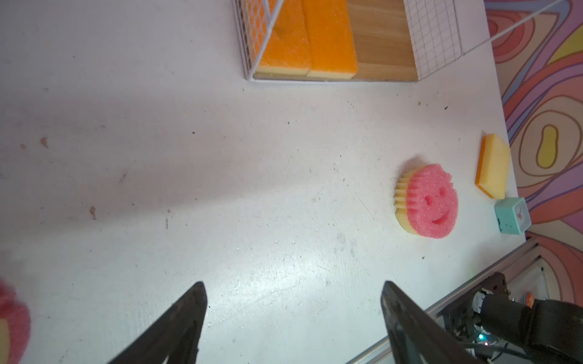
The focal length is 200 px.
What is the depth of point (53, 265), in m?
0.163
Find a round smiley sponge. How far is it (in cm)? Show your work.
Location: (426, 195)
Edge pixels: (423, 166), (429, 236)
Apparent size = sqrt((429 - 423)**2 + (236 - 166)**2) = 70 px
True size ~ 9.8 cm
Depth = focal length * true size / apparent size = 200 * 9.8 / 70 = 28.0 cm
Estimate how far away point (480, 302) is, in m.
0.362
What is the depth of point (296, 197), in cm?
25.4
